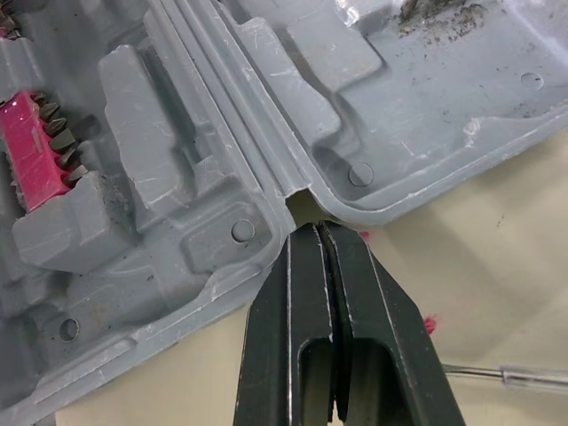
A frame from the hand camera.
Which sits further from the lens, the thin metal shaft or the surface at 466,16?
surface at 466,16
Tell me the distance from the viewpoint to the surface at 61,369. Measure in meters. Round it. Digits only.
0.11
